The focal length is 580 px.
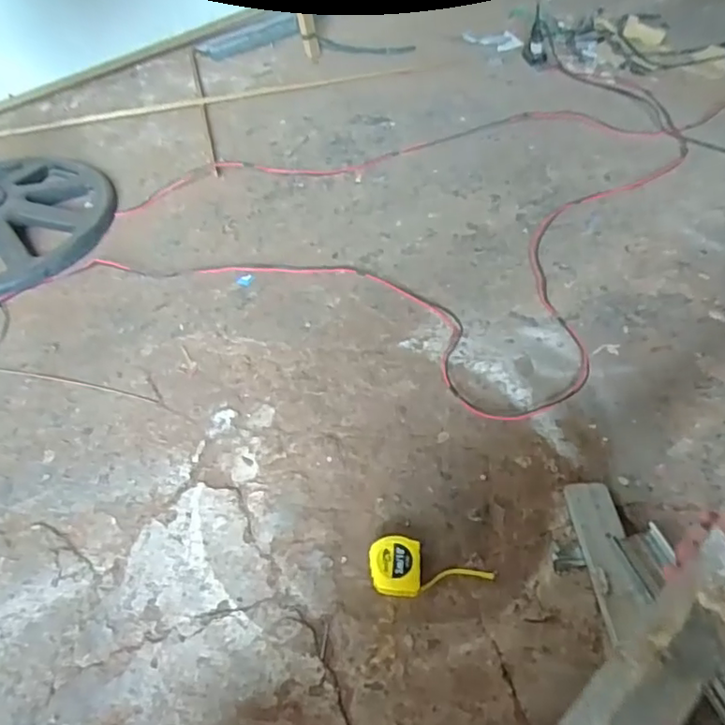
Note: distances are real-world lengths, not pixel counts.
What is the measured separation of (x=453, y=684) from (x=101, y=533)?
470 millimetres

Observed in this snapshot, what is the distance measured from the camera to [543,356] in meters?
0.887

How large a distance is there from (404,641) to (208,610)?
0.230m

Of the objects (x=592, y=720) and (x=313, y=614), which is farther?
(x=313, y=614)

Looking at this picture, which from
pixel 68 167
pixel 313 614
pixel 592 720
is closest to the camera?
pixel 592 720

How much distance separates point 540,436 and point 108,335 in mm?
728

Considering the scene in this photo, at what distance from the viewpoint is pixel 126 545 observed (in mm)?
733

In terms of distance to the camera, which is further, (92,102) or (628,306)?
(92,102)

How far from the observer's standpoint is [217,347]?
3.151ft

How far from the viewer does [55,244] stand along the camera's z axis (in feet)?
3.772

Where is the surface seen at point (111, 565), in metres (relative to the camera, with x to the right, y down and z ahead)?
(-0.311, 0.252, 0.715)

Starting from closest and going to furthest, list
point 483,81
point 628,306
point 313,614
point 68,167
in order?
point 313,614 < point 628,306 < point 68,167 < point 483,81

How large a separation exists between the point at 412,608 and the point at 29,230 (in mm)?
1033

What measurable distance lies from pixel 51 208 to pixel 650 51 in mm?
1537

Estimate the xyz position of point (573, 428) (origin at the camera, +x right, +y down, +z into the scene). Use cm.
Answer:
(29.2, 9.1, 79.5)

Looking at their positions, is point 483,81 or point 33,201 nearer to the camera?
point 33,201

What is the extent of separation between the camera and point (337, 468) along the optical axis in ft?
2.614

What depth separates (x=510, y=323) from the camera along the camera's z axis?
0.945 metres

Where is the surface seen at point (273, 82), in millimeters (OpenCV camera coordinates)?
(-253, -790, 1626)

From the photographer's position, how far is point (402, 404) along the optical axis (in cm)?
86.3

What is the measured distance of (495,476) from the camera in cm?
76.4

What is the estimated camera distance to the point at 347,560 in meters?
0.708

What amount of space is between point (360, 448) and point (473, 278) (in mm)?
394
